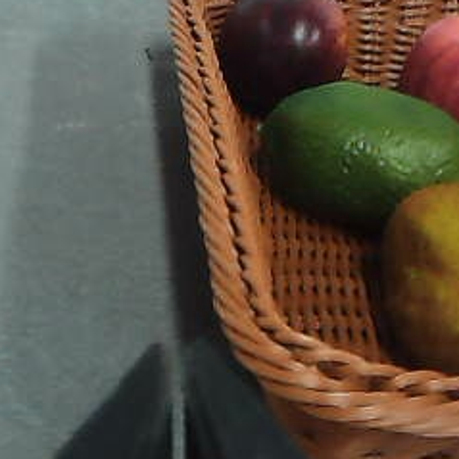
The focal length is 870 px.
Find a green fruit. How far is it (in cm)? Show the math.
Pixel: (350, 146)
Opposite edges: (275, 191), (438, 108)
Apparent size = sqrt((438 - 275)^2 + (191 - 108)^2) = 183 px
Physical size ≈ 6.9 cm
Depth = focal length * physical size / apparent size = 870 * 6.9 / 183 = 32.8 cm
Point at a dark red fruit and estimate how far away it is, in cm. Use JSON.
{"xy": [283, 43], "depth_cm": 38.7}
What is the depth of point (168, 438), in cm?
10.4
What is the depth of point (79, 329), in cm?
29.4
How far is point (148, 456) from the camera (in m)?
0.09
